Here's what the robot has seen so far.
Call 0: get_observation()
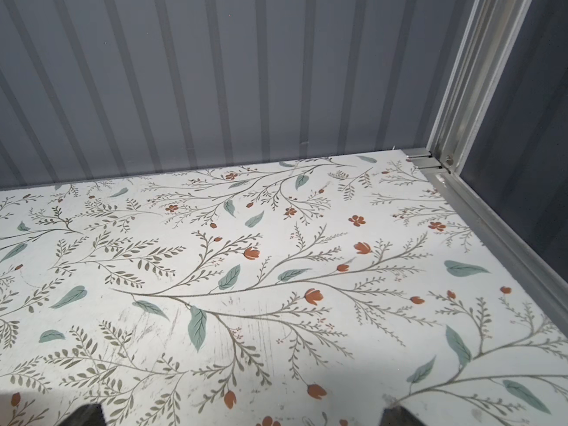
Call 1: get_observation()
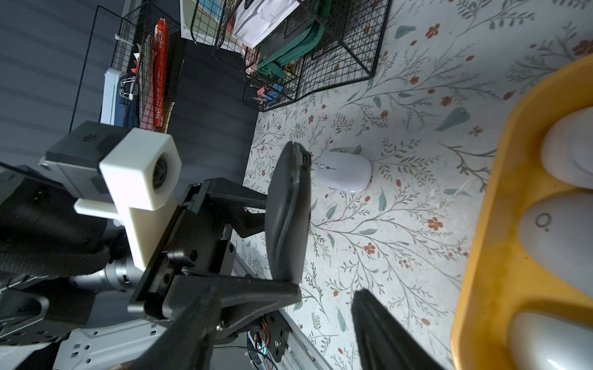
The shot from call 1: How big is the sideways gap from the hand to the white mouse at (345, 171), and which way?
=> The horizontal offset in the image from the tool tip to the white mouse at (345, 171) is 87 millimeters to the right.
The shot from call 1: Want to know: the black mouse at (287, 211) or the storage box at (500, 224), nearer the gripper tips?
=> Checking the black mouse at (287, 211) against the storage box at (500, 224), the one nearer my gripper is the black mouse.
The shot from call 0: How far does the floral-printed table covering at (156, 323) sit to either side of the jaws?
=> To be in line with the floral-printed table covering at (156, 323), the fingertips should slide 74 millimeters to the left.
